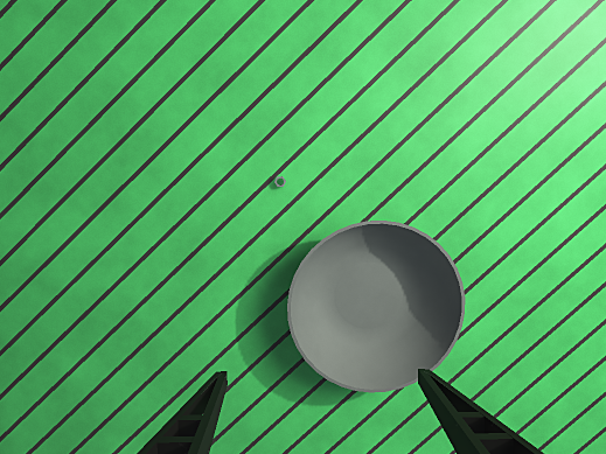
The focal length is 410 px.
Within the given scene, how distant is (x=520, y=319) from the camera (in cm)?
43.1

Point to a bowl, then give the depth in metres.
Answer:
(376, 306), 0.417 metres

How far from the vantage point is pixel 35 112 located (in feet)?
1.224

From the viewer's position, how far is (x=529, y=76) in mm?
391

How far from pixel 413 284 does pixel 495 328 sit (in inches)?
3.97

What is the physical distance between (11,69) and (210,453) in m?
0.429

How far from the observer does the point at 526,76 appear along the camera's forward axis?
15.38 inches

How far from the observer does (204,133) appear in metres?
0.384

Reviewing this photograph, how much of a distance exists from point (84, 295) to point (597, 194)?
519mm

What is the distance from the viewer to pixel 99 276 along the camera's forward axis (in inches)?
15.81

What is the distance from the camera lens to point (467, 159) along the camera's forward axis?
40.1 cm

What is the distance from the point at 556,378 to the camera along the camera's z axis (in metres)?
0.443

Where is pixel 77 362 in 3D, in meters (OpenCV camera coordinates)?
(-0.229, 0.137, 0.415)

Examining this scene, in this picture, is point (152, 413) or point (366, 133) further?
point (152, 413)

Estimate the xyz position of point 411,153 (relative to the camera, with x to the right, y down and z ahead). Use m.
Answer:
(0.105, -0.072, 0.397)

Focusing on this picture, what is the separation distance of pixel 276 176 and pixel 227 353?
0.612 feet

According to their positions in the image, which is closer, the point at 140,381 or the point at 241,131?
the point at 241,131

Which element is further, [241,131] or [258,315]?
[258,315]
